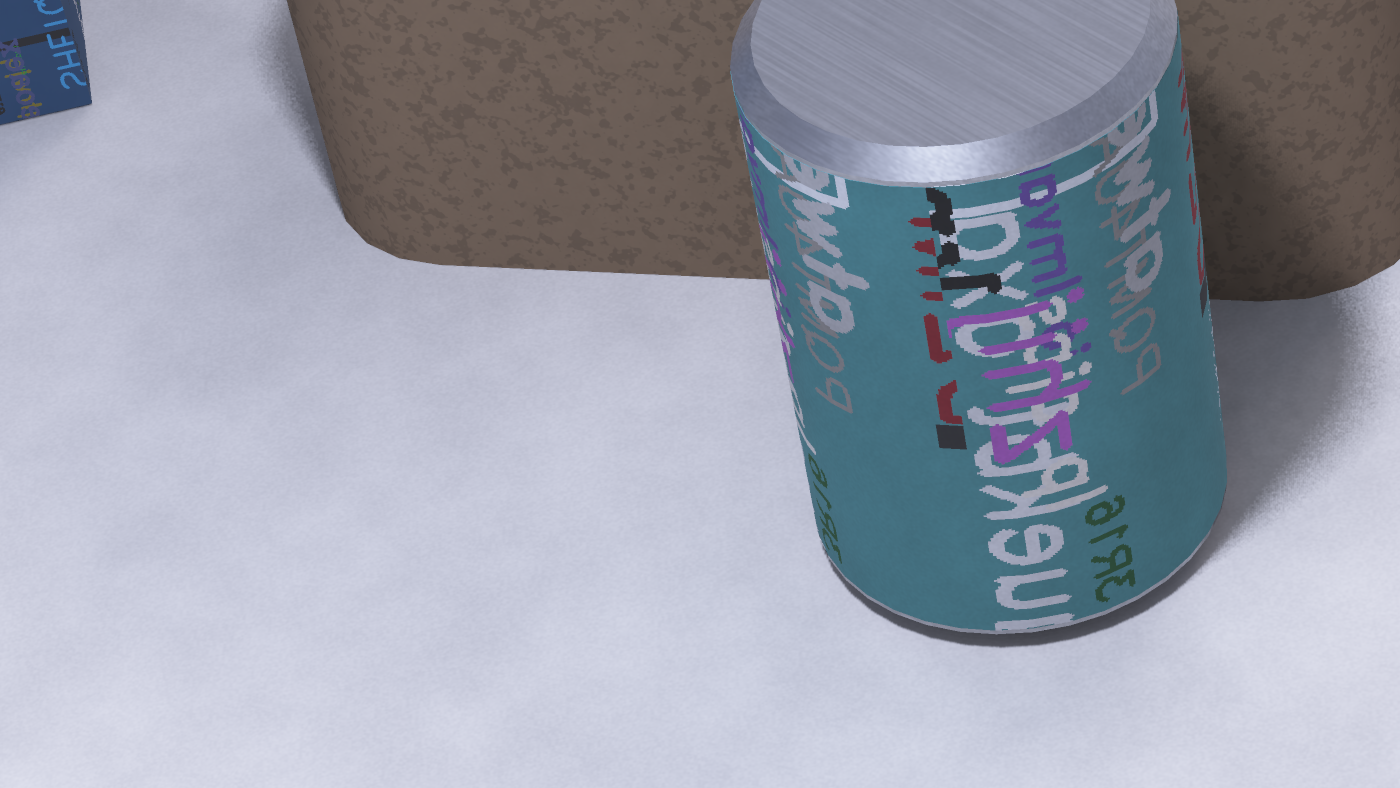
<question>Is the can at pixel (988, 297) at a shallower depth than the spot at pixel (646, 270)? Yes or no?</question>
<answer>yes</answer>
<question>What is the depth value of the spot at pixel (591, 238)? I need it in cm. No need to be exact.</question>
<answer>about 90 cm</answer>
<question>Not the pixel distance, the real one: how far is the spot at pixel (158, 738) from the can at pixel (988, 297)? I need it in cm. No need to be exact.</question>
<answer>about 18 cm</answer>
<question>Work out how far the spot at pixel (609, 119) is from the camera's viewpoint. I need it in cm. No need to be exact.</question>
<answer>about 88 cm</answer>
<question>Work out how far the spot at pixel (373, 6) is from the spot at pixel (609, 119). I need it in cm. No need to be exact.</question>
<answer>about 5 cm</answer>
<question>I want to know how far the spot at pixel (373, 6) is from the camera. I need it in cm. No need to be exact.</question>
<answer>about 88 cm</answer>
<question>Depth to the spot at pixel (838, 511), please. I need it in cm. No need to be exact.</question>
<answer>about 82 cm</answer>
